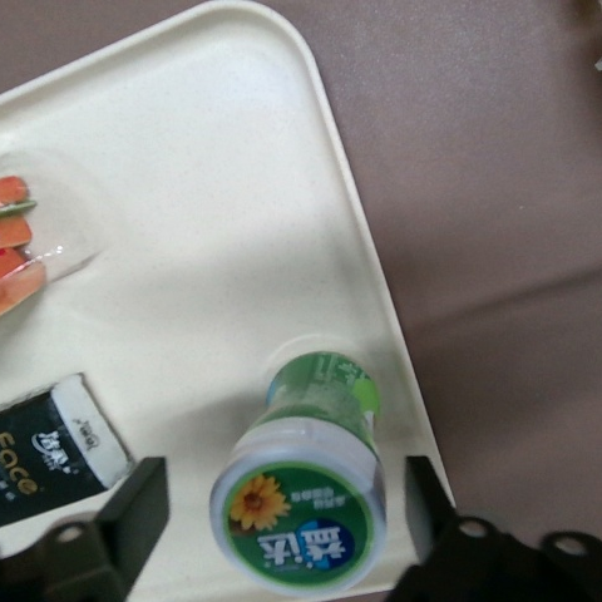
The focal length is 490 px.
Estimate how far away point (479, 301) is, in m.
0.205
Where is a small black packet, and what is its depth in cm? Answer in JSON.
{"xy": [40, 452], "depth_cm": 21.4}
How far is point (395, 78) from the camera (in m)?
0.186
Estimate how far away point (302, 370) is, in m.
0.204
